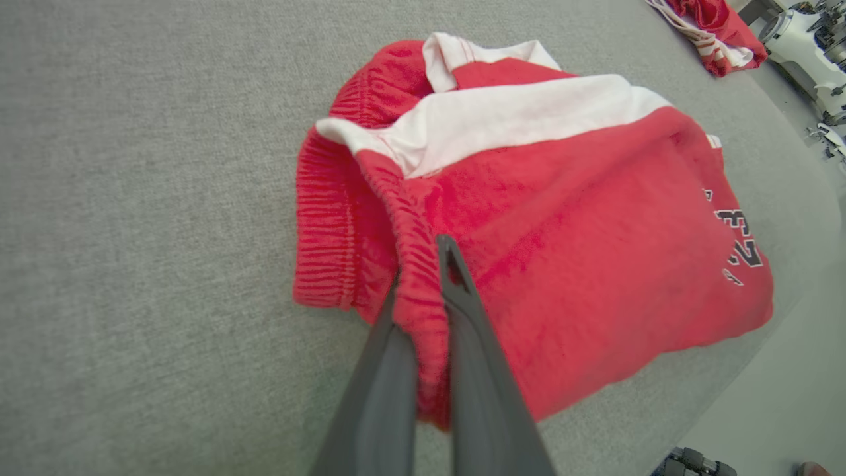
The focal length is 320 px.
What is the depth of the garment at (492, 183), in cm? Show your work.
Real span ≈ 15.3 cm
Edge pixels: (430, 37), (582, 397)
Apparent span = √((582 - 430)² + (397 - 37)²) = 391 px
Distance = focal length · real span / apparent span = 320 · 15.3 / 391 = 12.5 cm
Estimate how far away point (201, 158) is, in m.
0.122
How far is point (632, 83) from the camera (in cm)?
25.2
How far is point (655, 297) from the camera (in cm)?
12.0
